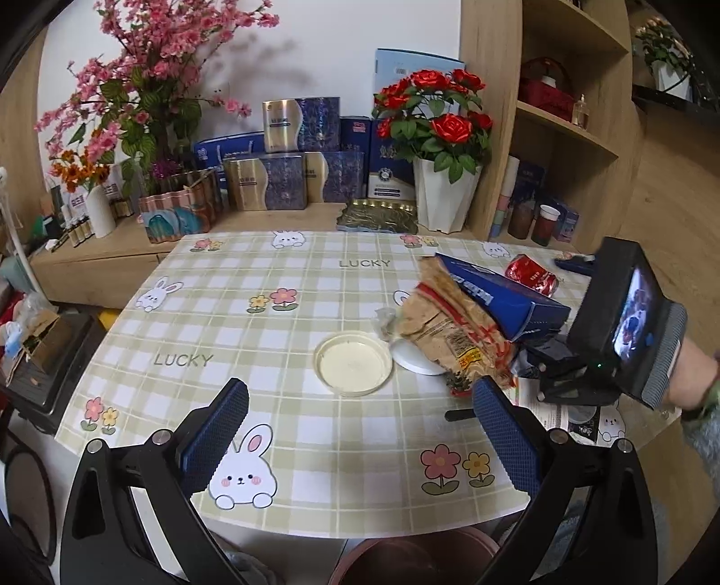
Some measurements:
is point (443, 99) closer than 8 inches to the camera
no
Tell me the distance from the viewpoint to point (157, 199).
21.4 inches
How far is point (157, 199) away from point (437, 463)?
31.3 inches
